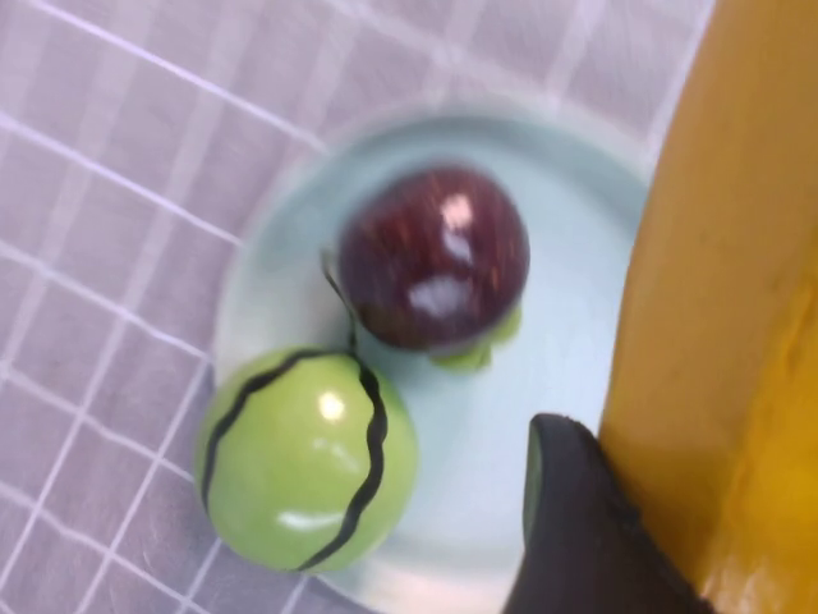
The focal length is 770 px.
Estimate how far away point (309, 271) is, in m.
0.31
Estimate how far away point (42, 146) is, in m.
0.34
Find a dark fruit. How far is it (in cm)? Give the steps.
Pixel: (432, 259)
Edge pixels: (357, 314), (515, 208)
Size in pixels = √((515 - 357)² + (314 - 208)²) = 190 px
Actual size ≈ 6.4 cm
Distance from the camera = focal length × actual size / size in pixels = 770 × 6.4 / 190 = 25.9 cm
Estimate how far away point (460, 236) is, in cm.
24.6
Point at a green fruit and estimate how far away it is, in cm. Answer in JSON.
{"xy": [308, 447], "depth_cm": 25.2}
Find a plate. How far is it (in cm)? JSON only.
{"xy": [467, 557], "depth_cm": 31.1}
